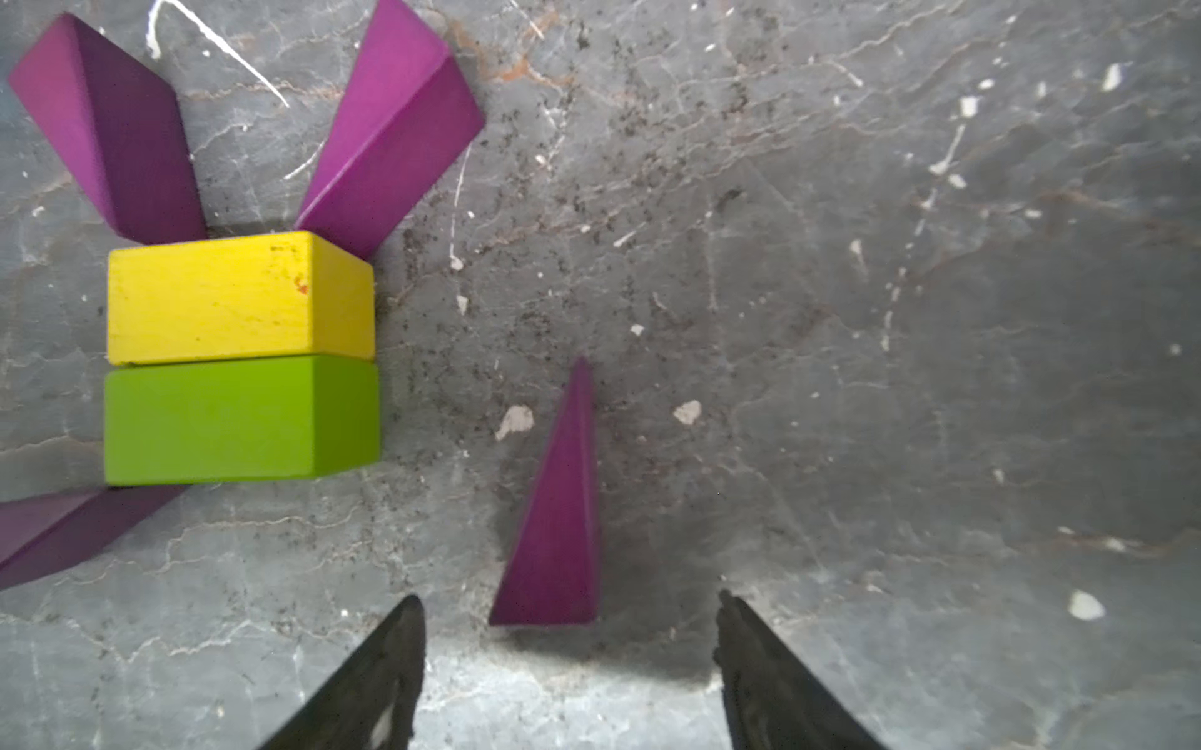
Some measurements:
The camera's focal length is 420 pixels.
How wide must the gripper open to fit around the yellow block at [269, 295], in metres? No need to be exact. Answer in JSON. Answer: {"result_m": 0.03}
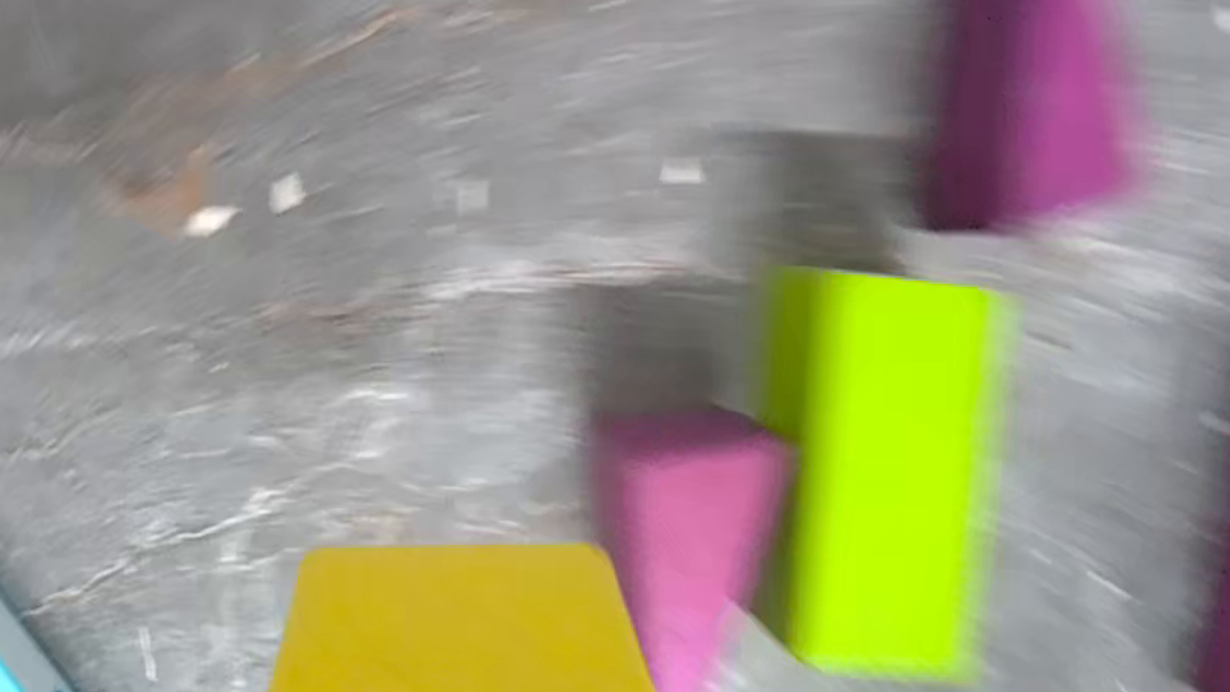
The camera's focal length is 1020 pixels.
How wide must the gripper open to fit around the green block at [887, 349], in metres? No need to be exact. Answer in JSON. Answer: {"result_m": 0.03}
